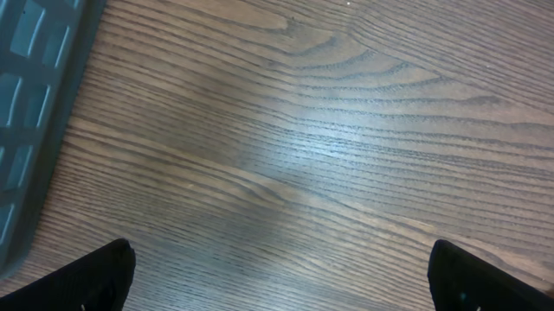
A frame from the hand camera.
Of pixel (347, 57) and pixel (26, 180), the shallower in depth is pixel (26, 180).
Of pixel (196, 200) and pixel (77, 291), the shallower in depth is pixel (77, 291).
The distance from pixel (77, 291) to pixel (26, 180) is 14.3 centimeters.
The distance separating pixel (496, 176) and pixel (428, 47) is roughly 12.3 centimeters.
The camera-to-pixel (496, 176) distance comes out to 23.5 centimeters.
